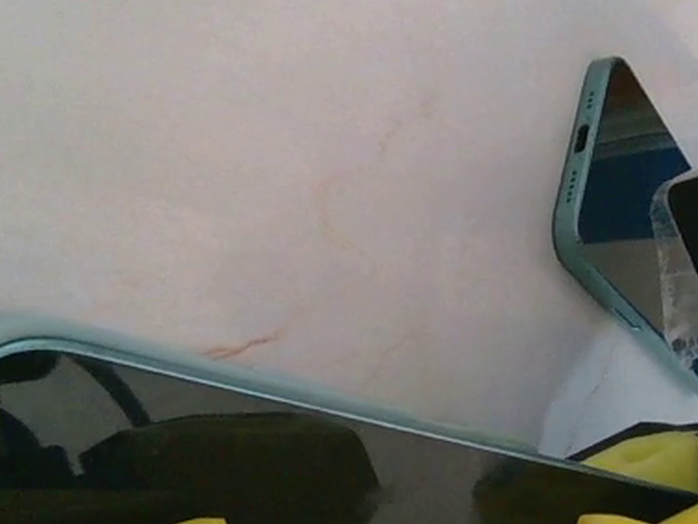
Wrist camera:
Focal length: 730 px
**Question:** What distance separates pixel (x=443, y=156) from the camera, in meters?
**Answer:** Approximately 0.167 meters

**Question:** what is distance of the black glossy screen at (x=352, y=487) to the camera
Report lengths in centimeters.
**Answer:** Approximately 10.9 centimeters

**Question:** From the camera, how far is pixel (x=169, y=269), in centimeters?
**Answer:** Approximately 11.5 centimeters

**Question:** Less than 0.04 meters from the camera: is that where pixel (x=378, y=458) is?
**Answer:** No

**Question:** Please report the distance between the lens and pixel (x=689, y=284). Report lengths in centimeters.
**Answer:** Approximately 17.9 centimeters

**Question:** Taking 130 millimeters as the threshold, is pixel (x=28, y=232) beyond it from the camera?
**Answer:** No

